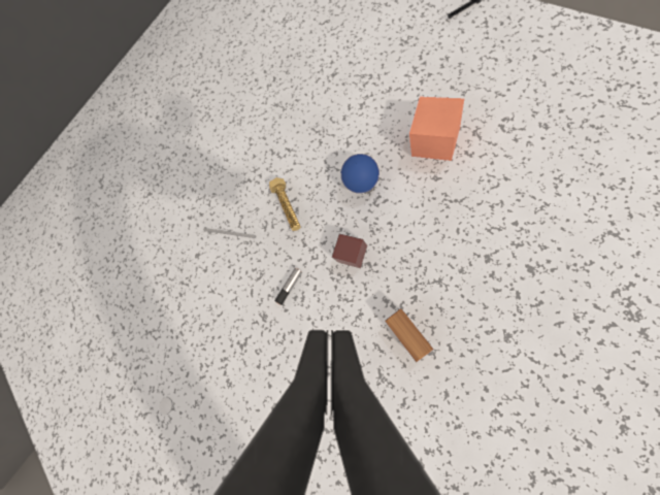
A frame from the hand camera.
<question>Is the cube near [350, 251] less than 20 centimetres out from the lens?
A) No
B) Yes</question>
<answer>A)</answer>
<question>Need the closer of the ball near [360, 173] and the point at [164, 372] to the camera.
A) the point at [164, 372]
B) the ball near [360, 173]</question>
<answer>B)</answer>
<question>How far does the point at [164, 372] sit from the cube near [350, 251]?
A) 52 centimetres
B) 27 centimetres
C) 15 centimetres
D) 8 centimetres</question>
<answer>B)</answer>
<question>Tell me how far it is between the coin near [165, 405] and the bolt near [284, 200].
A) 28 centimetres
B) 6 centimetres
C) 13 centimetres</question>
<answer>A)</answer>
